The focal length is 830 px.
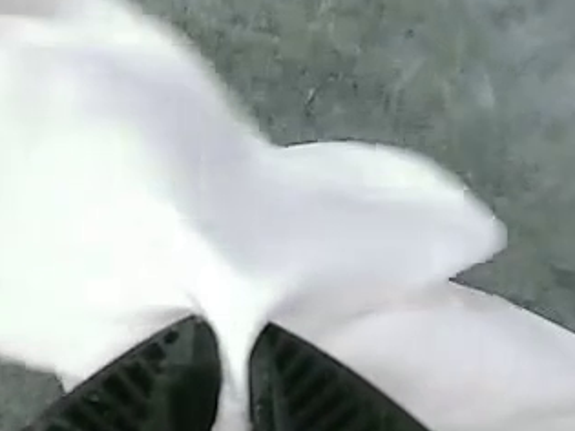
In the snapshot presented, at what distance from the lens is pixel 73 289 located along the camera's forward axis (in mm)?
143

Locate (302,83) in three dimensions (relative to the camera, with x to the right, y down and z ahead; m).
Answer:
(0.004, -0.039, 0.244)

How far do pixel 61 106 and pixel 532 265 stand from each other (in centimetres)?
15.0

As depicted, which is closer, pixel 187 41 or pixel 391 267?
pixel 391 267

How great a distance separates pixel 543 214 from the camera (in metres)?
0.24

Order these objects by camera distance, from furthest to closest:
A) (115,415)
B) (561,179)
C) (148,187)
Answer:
(561,179)
(148,187)
(115,415)

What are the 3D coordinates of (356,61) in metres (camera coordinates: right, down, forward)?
(0.020, -0.045, 0.244)

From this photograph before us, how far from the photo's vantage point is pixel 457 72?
243 millimetres

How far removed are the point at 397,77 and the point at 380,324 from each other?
0.345 ft

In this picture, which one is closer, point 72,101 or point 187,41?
point 72,101

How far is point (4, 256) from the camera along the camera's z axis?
0.14 meters

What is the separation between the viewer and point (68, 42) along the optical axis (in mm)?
150

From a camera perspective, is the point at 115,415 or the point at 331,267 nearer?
the point at 115,415

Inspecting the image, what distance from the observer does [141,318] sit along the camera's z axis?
0.14 meters

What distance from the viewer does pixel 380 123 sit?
24.3 cm

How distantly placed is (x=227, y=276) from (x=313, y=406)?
33mm

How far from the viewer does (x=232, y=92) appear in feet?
0.81

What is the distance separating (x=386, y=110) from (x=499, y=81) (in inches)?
1.33

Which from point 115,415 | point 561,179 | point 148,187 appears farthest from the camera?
point 561,179

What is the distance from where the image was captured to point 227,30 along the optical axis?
24.6cm

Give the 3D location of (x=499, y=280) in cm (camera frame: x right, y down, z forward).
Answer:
(6.1, 1.9, 24.0)

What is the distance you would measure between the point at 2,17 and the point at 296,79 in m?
0.11
